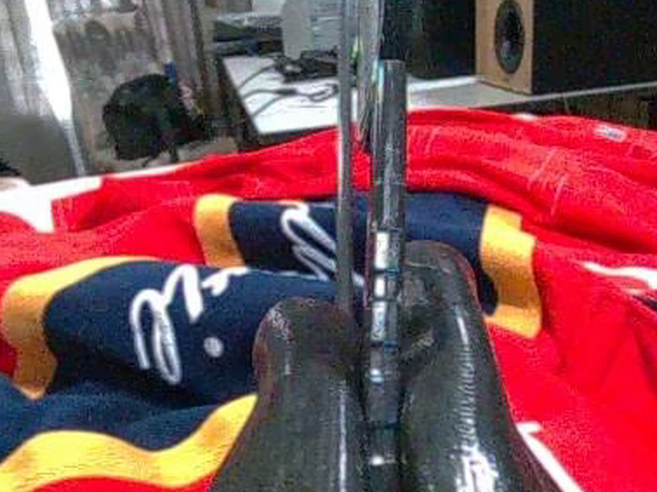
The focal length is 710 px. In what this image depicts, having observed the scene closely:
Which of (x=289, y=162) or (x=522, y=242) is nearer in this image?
(x=522, y=242)

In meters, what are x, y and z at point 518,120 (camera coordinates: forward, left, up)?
(0.476, -0.124, 0.082)

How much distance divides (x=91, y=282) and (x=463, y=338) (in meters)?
0.192

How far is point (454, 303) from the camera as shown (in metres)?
0.082

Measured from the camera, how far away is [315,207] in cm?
27.8

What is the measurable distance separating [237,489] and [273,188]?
44.3 cm

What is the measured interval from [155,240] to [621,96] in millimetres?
879

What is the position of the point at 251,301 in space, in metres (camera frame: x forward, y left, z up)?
(0.218, 0.024, -0.017)

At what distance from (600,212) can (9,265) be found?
27.1 cm

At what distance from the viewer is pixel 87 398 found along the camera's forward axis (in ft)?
0.692

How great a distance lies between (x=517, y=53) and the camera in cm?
104.6

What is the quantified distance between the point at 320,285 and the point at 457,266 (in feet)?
0.440

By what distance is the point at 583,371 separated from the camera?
208 mm

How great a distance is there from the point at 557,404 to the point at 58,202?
0.452 meters

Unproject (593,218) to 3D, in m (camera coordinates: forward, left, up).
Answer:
(0.349, -0.128, 0.013)

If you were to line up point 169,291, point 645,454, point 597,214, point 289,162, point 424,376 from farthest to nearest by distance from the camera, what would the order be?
1. point 289,162
2. point 597,214
3. point 169,291
4. point 645,454
5. point 424,376

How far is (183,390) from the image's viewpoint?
0.731ft

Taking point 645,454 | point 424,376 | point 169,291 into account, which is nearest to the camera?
point 424,376

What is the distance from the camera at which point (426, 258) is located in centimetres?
9.2

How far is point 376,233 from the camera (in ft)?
0.270

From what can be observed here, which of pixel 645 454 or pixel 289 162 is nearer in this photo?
pixel 645 454

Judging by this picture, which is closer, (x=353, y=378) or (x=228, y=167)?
(x=353, y=378)

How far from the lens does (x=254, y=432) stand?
0.222 ft
